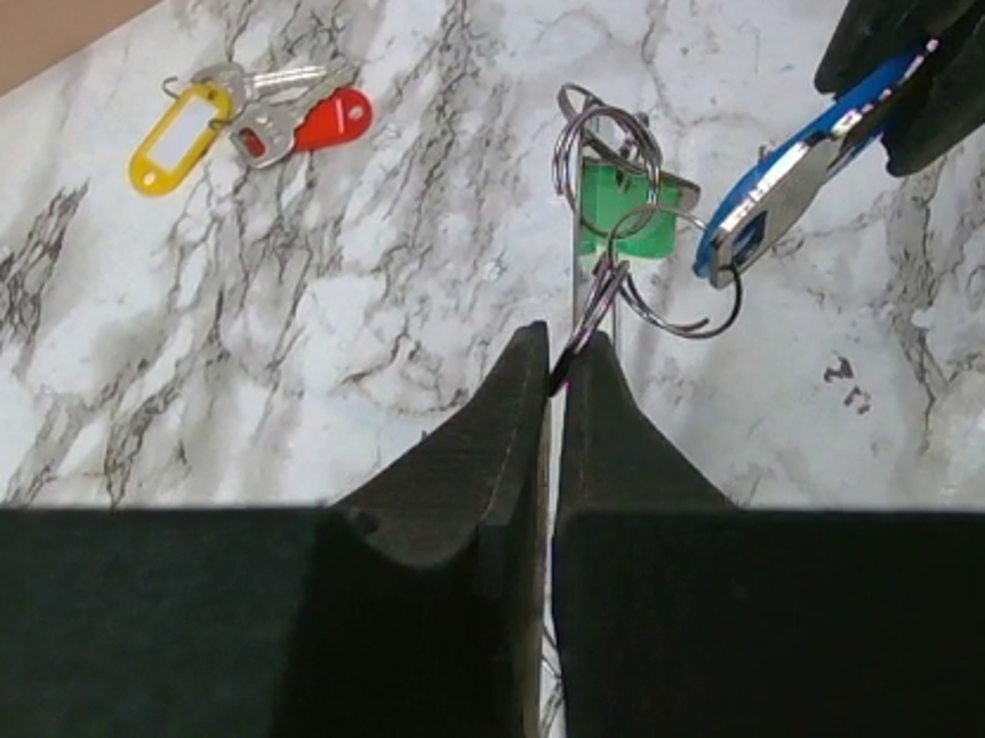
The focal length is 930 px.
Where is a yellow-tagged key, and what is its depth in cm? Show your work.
Pixel: (176, 145)
Edges: (139, 191), (221, 87)
Apparent span = sqrt((221 - 139)^2 + (191 - 87)^2) = 132 px
Real span ≈ 4.9 cm
Distance = focal length * real span / apparent span = 930 * 4.9 / 132 = 34.5 cm
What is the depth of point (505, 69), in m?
0.352
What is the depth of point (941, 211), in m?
0.320
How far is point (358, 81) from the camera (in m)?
0.355
